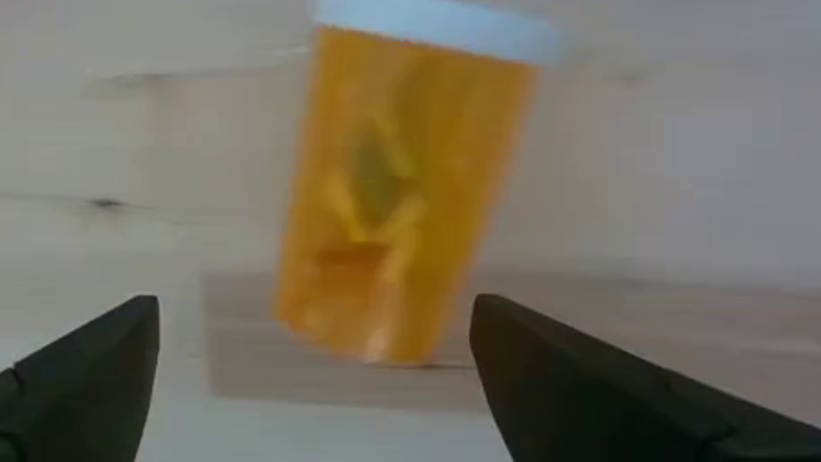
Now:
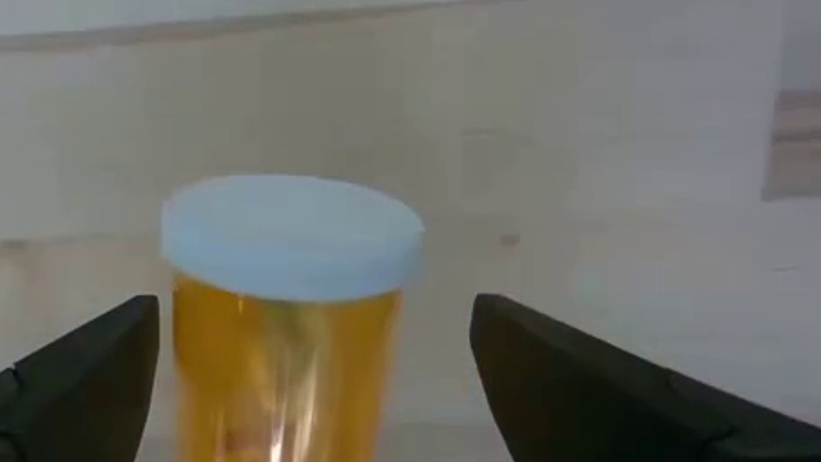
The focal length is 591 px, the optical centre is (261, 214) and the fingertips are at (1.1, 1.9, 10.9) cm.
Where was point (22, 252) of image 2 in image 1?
[160, 85]
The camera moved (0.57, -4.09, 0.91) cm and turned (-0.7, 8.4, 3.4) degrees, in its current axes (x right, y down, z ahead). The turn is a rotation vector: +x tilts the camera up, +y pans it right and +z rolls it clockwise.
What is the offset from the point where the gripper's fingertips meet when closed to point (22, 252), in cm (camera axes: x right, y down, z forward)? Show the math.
Same point in image 1: (160, 85)
Lens distortion: small
Corrected for the turn = (160, 85) rotated by (0.7, -8.4, -3.4) degrees = (59, 81)
Shift in y = 81 - 252 = -171 px
Pixels from centre = 81 - 214 = -133 px
Depth = (focal length * move down - pixels from centre * move ahead) / shift = (591 * (-4.09) - (-133) * 0.91) / (-171) = (-2417.19 - (-121.03)) / (-171) = -2296.16 / (-171) = 13.4 cm
Right of the camera = (x - centre x) * depth / focal length = (22 - 261) * 13.4 / 591 = -5.4 cm
Down from the camera = (y - centre y) * depth / focal length = (252 - 214) * 13.4 / 591 = 0.9 cm
From the fingertips = (right, down, depth) - fingertips = (-5.4, 0.9, 13.4) - (1.1, 1.9, 10.9) = (-6.5, -1.0, 2.5) cm
Is that point where the fingertips would close? no
